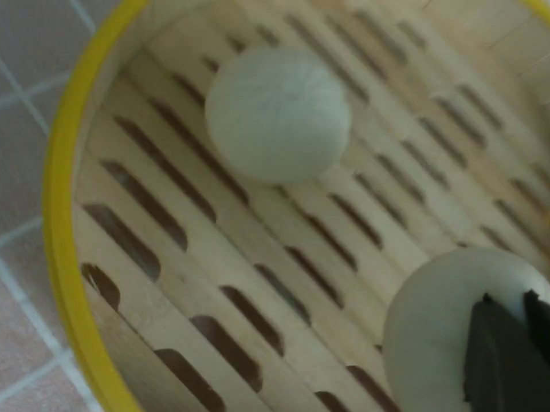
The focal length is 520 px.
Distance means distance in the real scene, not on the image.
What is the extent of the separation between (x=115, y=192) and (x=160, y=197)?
0.016 metres

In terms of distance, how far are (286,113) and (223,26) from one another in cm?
5.4

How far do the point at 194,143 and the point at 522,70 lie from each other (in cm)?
17.0

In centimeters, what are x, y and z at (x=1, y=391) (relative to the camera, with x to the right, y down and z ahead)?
(-8.9, 6.1, 17.3)

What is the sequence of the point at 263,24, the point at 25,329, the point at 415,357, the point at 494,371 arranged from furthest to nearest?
the point at 263,24, the point at 25,329, the point at 415,357, the point at 494,371

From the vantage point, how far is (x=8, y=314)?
0.592 ft

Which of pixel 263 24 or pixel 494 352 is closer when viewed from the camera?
pixel 494 352

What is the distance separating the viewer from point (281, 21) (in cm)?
23.1

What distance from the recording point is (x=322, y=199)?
0.214 m

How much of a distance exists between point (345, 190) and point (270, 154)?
0.128 feet

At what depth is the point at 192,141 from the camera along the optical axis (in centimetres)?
20.5

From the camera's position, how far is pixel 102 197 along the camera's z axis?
189 millimetres

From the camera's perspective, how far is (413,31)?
0.816ft

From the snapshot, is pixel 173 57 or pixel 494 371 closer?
pixel 494 371

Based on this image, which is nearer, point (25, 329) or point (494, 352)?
point (494, 352)

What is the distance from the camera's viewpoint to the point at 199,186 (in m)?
0.201

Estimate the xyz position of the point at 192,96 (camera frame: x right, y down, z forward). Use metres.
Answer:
(-0.033, -0.044, 0.209)

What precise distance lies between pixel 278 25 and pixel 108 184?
0.337ft

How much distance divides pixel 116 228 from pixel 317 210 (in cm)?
7.8

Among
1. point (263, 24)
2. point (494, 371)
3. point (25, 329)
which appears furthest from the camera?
point (263, 24)

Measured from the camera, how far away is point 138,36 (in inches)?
7.77

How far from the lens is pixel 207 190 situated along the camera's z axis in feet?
0.659

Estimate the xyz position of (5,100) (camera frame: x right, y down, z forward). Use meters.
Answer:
(-0.100, -0.039, 0.198)
